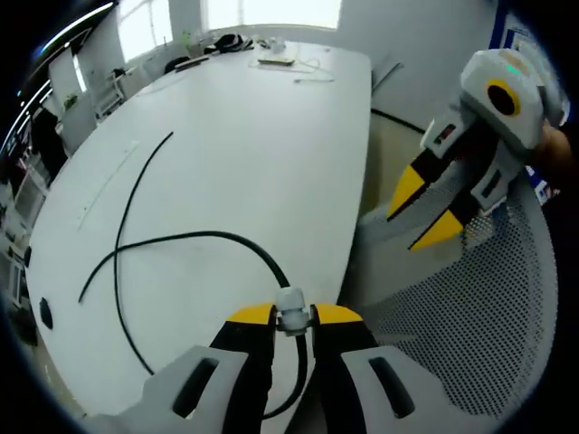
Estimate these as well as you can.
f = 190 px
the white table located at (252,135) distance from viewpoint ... 372 millimeters
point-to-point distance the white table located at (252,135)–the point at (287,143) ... 78 millimeters
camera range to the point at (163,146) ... 355 millimeters
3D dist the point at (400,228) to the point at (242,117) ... 417 millimeters
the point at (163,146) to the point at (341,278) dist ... 463 millimeters
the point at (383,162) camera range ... 1510 millimeters
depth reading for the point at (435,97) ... 1375 millimeters
